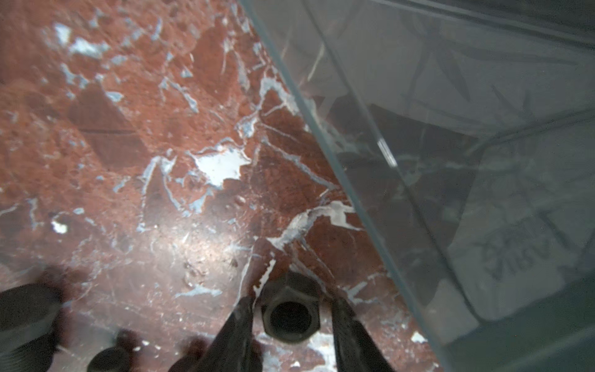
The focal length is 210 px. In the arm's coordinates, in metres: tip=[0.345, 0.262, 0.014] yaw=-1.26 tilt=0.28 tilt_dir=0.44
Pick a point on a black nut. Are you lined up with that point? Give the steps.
Black nut: pixel (290, 296)
Where the gripper would land: (288, 307)
Error right in the picture ~ 0.001 m
Error up in the picture ~ 0.011 m
Picture right, in the arm's axes = (cos(yaw), sin(yaw)) = (cos(-1.26), sin(-1.26)) = (0.306, -0.952)
Picture up, in the arm's axes = (-sin(yaw), cos(yaw)) = (0.952, 0.306)
Move = error right * picture right + error up * picture up = 0.001 * (0.306, -0.952) + 0.011 * (0.952, 0.306) = (0.011, 0.002) m
Goal = tip + move = (0.345, 0.262) + (0.011, 0.002) = (0.356, 0.264) m
Distance to move = sqrt(0.011**2 + 0.002**2) = 0.011 m
Lined up (within 0.02 m)? 0.011 < 0.02, so yes
